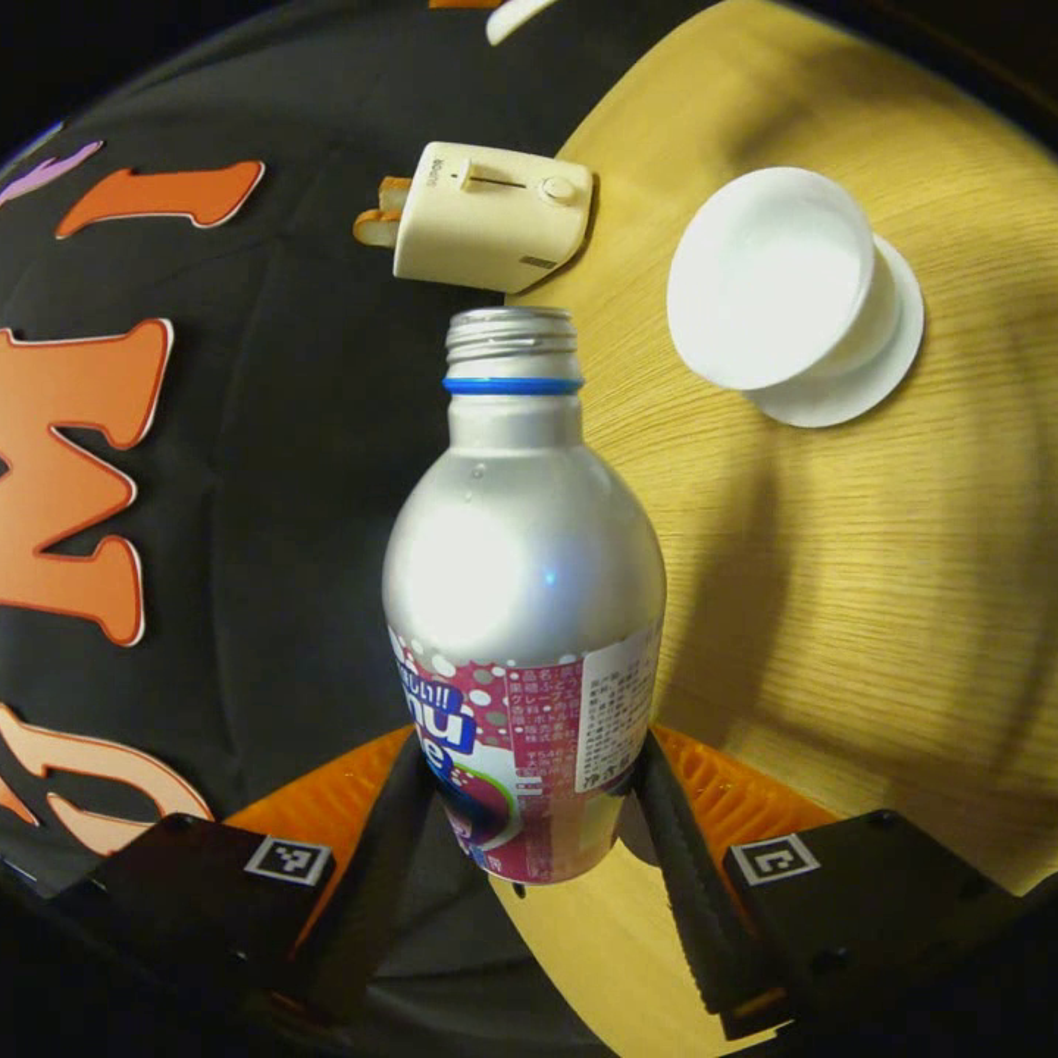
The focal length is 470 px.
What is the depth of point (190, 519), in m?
0.435
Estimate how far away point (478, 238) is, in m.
0.402
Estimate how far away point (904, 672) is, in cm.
14.1
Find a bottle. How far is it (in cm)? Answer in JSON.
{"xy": [520, 582], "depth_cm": 8.5}
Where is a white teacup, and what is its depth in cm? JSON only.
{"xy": [795, 296], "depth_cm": 12.7}
